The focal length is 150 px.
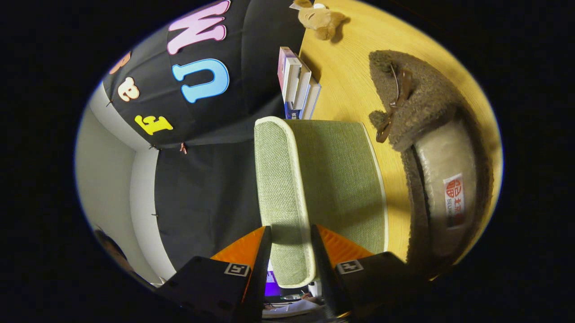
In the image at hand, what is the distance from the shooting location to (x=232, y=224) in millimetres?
944

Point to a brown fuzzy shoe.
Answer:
[431, 152]

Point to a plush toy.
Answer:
(320, 18)

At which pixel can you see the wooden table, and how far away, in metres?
(350,80), 0.227 metres

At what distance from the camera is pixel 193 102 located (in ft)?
2.290

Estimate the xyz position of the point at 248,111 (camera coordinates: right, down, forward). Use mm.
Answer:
(-308, -452, 944)

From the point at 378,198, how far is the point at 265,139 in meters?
0.187

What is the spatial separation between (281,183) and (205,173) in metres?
1.139

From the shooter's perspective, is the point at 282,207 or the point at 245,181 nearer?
the point at 282,207

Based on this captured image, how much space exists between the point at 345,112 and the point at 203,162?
117.5 cm

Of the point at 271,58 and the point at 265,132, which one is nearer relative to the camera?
the point at 265,132

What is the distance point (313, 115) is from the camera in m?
0.450

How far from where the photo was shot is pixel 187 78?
0.493m

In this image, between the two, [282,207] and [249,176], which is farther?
[249,176]

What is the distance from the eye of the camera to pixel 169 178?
987 millimetres

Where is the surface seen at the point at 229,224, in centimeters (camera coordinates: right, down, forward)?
(-46.0, 48.6, 94.3)

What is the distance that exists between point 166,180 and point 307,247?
1.445 m

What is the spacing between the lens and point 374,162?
20.7 cm

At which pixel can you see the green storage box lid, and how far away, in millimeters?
(287, 197), 138 millimeters

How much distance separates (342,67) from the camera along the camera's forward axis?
0.766ft

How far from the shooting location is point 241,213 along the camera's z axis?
0.979m
